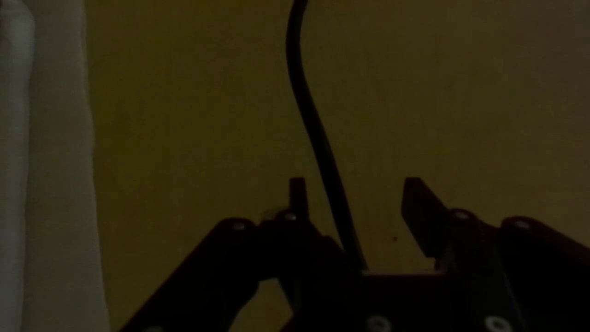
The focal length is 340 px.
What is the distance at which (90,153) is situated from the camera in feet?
0.752

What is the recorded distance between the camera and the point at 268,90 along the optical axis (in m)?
0.231

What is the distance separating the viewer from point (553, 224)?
0.710 ft

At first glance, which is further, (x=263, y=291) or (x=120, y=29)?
(x=120, y=29)

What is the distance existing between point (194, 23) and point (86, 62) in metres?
0.081

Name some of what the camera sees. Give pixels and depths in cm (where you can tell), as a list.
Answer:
- cable [318, 134]
- pale sheet [60, 184]: 22.4 cm

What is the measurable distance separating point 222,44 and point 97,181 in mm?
126

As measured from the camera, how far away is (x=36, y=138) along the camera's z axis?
0.226m

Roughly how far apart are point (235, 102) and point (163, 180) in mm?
71

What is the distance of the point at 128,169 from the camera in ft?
0.750

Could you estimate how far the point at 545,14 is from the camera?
0.757ft

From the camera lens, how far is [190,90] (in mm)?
233

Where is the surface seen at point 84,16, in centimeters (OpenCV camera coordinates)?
(-15.1, -10.6, 24.0)

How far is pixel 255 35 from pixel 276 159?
89 mm

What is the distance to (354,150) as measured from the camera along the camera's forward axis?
0.225 m

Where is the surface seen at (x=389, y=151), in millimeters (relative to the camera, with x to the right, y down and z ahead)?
(61, -10, 224)
